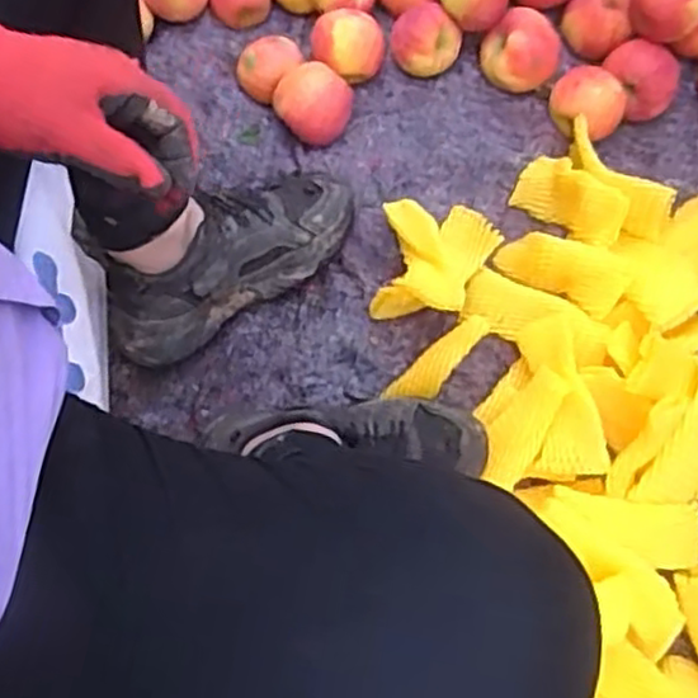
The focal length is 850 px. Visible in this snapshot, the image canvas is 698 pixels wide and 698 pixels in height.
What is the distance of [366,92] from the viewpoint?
98.5cm

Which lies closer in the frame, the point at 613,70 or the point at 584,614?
the point at 584,614

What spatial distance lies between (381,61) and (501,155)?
18.1 cm

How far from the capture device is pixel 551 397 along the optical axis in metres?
0.85

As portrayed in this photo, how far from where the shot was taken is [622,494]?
0.82 meters

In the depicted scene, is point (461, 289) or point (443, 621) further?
point (461, 289)

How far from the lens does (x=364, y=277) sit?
92.8 cm

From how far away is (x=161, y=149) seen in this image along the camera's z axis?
0.51 m

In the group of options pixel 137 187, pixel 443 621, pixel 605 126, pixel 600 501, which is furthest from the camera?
pixel 605 126

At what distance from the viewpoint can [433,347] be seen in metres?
0.88

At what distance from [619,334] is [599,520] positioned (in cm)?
17.6

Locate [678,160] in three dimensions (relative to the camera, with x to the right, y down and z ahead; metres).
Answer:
(0.375, -0.215, 0.977)

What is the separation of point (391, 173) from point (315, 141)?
0.09 m

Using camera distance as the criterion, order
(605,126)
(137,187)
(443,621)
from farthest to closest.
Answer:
(605,126), (137,187), (443,621)

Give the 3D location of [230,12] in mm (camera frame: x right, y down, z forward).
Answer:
(-144, -408, 1013)

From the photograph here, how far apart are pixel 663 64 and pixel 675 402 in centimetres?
39.2

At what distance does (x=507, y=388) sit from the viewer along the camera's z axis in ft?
2.88

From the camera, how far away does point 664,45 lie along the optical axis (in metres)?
0.93

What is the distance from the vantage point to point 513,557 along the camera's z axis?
0.41 metres

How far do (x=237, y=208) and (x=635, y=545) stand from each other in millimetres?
496

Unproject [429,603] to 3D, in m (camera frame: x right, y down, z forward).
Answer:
(0.036, 0.115, 0.391)

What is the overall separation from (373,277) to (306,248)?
3.38 inches
